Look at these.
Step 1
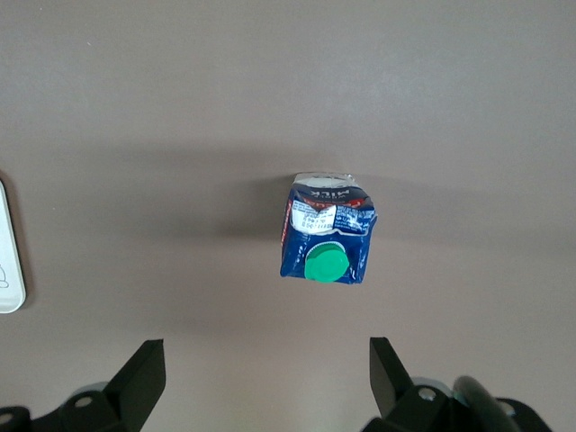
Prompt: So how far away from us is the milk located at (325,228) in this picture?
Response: 26 cm

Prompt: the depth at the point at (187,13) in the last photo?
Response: 40 cm

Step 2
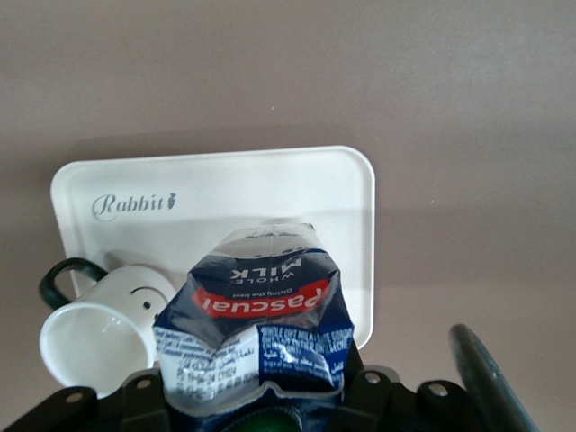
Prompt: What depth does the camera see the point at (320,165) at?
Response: 32 cm

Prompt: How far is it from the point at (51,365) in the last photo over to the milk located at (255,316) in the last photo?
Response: 28 cm

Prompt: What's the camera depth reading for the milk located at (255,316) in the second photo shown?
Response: 11 cm

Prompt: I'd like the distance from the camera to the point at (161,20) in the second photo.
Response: 30 cm

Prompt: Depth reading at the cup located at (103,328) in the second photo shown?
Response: 35 cm

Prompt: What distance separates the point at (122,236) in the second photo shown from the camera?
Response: 35 cm

